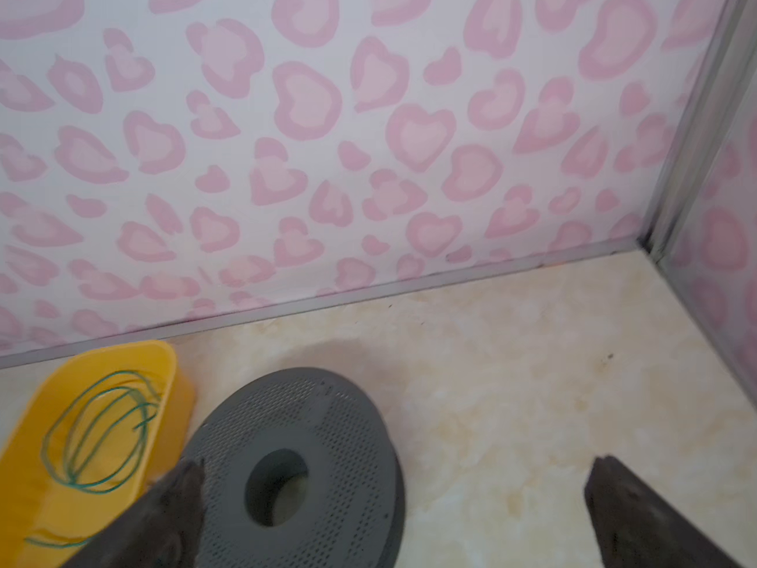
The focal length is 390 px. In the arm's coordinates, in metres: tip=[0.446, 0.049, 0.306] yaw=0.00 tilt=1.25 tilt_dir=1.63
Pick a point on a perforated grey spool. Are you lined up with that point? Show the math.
Perforated grey spool: at (323, 557)
Going straight down, the gripper lands: below the image
Offset right in the image ≈ -0.090 m
Offset up in the image ≈ 0.024 m
Image right, in the arm's axes = (cos(yaw), sin(yaw)) = (cos(0.00), sin(0.00)) = (1.000, 0.000)
Image up, in the arm's axes = (-sin(yaw), cos(yaw)) = (0.000, 1.000)
Move = offset right · image right + offset up · image up = -0.090 · (1.000, 0.000) + 0.024 · (0.000, 1.000) = (-0.090, 0.024) m
Goal = tip + move = (0.446, 0.049) + (-0.090, 0.024) = (0.356, 0.073) m
Length of the move = √((-0.090)² + 0.024²) = 0.093 m
Lined up (within 0.02 m)? 0.093 ≥ 0.02, so no
